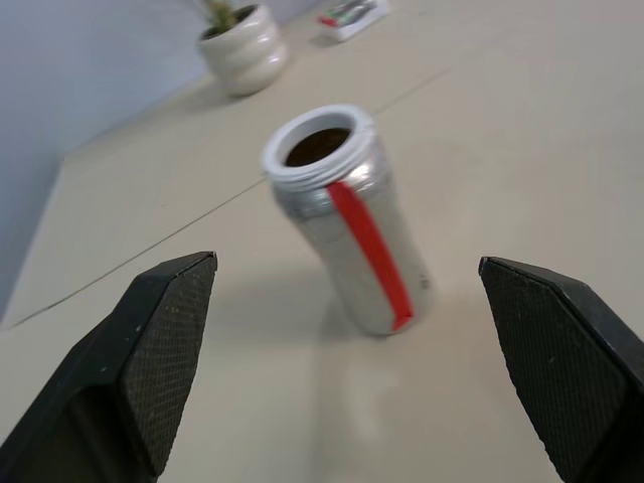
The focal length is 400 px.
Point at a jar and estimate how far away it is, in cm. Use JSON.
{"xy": [347, 230], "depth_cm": 15.9}
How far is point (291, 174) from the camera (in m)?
0.153
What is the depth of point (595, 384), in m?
0.061
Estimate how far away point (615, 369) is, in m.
0.058
